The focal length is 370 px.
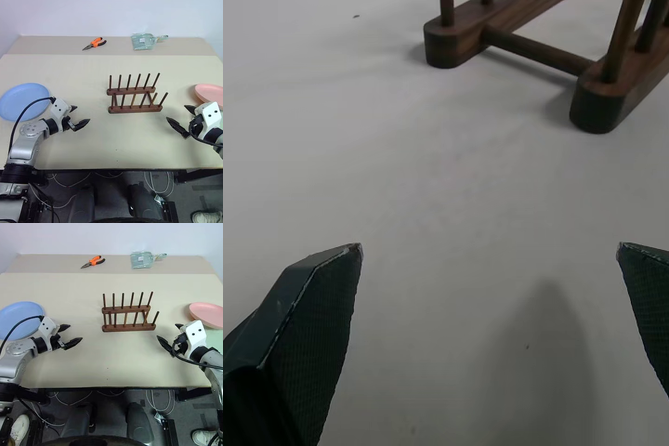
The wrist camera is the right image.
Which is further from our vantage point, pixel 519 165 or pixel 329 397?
pixel 519 165

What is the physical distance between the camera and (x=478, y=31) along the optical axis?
21.3 cm

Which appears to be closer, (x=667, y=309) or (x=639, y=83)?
(x=667, y=309)

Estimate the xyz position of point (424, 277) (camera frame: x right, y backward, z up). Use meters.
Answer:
(-0.007, -0.123, -0.018)

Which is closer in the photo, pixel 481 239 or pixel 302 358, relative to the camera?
pixel 302 358

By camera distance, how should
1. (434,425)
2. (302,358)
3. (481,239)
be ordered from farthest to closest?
1. (481,239)
2. (434,425)
3. (302,358)

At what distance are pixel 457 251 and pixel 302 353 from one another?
2.83 inches

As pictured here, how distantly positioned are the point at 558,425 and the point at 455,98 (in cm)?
15.5

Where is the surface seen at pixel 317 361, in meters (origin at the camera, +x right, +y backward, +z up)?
(-0.025, -0.072, -0.027)

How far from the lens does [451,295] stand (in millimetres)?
119

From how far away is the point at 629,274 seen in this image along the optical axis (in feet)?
0.306

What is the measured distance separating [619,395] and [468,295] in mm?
51

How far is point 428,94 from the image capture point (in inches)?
7.68

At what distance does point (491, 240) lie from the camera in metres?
0.132

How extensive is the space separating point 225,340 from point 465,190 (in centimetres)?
10.2

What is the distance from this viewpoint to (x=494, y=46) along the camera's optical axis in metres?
0.213

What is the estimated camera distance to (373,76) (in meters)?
0.208

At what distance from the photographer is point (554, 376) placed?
0.101m

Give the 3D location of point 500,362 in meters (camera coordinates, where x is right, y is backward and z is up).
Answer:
(0.016, -0.105, -0.040)

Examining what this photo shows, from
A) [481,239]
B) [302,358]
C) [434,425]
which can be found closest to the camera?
[302,358]

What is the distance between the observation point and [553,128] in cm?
17.1

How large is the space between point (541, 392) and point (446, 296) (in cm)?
3.9

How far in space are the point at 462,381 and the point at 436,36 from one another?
0.179 meters
